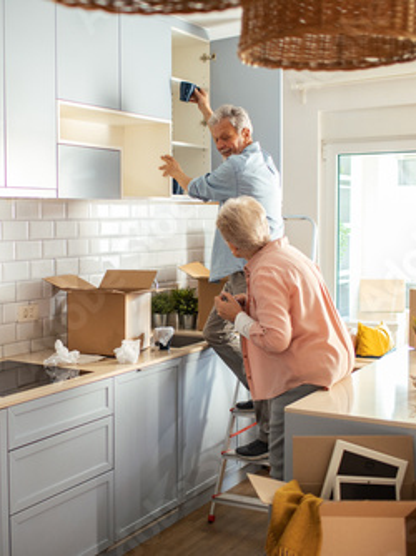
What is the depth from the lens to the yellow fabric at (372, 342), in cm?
414.8
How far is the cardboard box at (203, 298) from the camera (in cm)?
445.7
